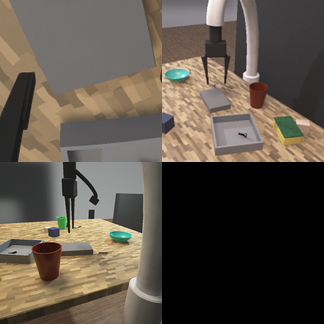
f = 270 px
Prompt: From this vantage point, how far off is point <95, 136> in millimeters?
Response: 266

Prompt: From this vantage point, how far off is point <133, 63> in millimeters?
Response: 212

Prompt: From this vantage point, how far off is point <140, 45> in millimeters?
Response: 202

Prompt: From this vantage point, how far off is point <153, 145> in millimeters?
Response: 313

